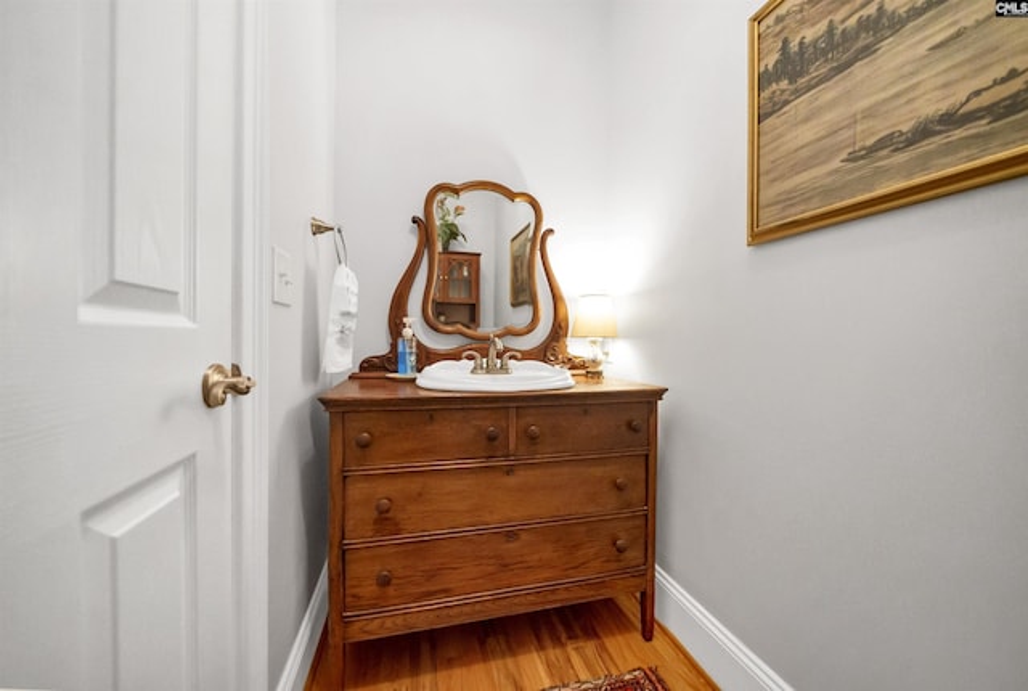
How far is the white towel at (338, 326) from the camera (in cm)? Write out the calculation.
Edge pixels: (345, 264), (334, 374)
True size ≈ 35.8 cm
Size in the image = √((345 - 334)² + (374 - 264)²) = 111 px
Focal length ≈ 400 px
Distance from the camera = focal length × true size / size in the image = 400 × 35.8 / 111 = 129.0 cm
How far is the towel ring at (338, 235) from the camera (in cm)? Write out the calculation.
Edge pixels: (310, 217), (347, 256)
True size ≈ 17.6 cm
Size in the image = √((347 - 310)² + (256 - 217)²) = 54 px
Distance from the camera = focal length × true size / size in the image = 400 × 17.6 / 54 = 130.4 cm
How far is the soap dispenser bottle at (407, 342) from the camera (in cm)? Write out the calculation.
Edge pixels: (407, 316), (407, 376)
True size ≈ 24.4 cm
Size in the image = 376 - 316 = 60 px
Distance from the camera = focal length × true size / size in the image = 400 × 24.4 / 60 = 162.7 cm
